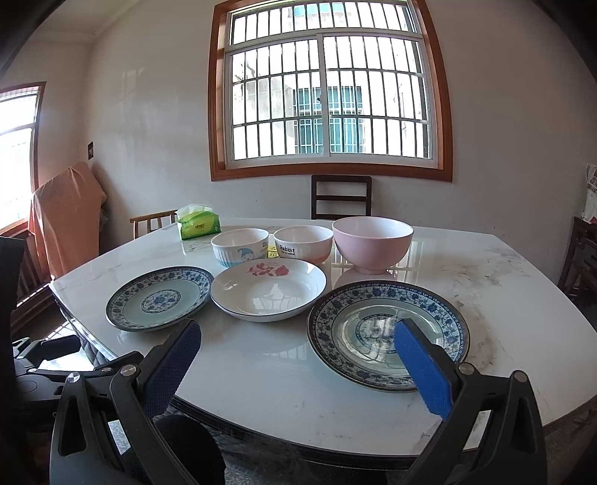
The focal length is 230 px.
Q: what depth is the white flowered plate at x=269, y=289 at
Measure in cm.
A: 35.9cm
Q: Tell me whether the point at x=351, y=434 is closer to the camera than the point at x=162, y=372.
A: no
